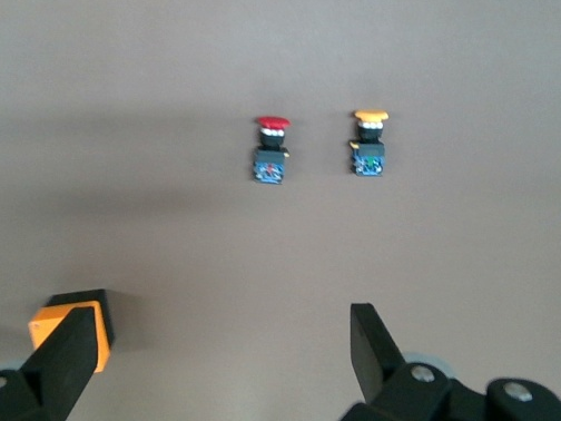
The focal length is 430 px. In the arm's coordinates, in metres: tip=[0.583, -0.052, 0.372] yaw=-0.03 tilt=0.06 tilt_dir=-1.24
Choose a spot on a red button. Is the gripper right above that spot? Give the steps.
Red button: at (271, 150)
Where the gripper would land: (233, 151)
Offset right in the picture ~ 0.045 m
Offset up in the picture ~ 0.004 m
Picture right, in the arm's axes = (cos(yaw), sin(yaw)) = (cos(-0.03), sin(-0.03)) = (1.000, -0.030)
Picture up, in the arm's axes = (-sin(yaw), cos(yaw)) = (0.030, 1.000)
Move = offset right * picture right + offset up * picture up = 0.045 * (1.000, -0.030) + 0.004 * (0.030, 1.000) = (0.045, 0.003) m
Target = tip + move = (0.583, -0.052) + (0.045, 0.003) = (0.628, -0.049) m
Distance to move = sqrt(0.045**2 + 0.003**2) = 0.045 m
Lined up (within 0.02 m)? 0.045 >= 0.02, so no
